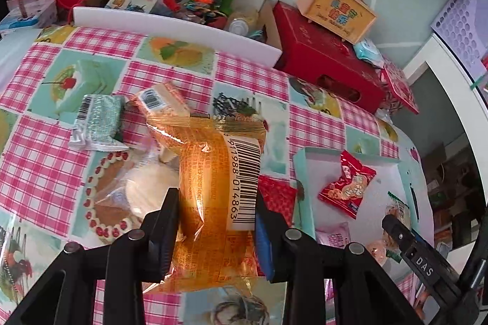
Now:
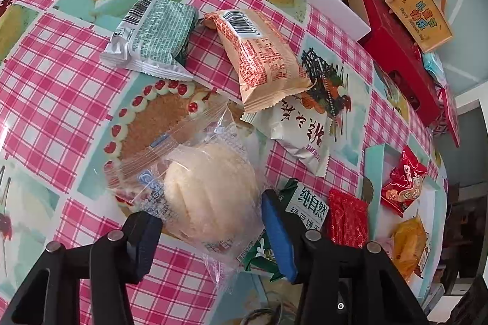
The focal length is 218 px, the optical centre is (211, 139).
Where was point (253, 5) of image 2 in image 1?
[167, 75]
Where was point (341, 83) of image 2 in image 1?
[254, 112]
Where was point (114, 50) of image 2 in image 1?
[75, 139]
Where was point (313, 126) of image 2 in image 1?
hidden
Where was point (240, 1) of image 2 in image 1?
[156, 75]
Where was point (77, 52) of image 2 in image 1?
[53, 143]
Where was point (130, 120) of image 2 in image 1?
[96, 183]
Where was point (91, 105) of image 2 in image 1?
[70, 178]
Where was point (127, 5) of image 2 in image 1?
[78, 103]
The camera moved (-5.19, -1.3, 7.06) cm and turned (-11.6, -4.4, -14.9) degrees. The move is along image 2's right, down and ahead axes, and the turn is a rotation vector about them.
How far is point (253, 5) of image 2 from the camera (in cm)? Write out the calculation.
Match in image 1: (167, 75)
Lens distortion: too large to triangulate
Estimated depth ≈ 19.5 cm
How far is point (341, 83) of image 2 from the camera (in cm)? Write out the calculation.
Match in image 1: (254, 112)
Lens distortion: too large to triangulate
Estimated depth ≈ 21.4 cm
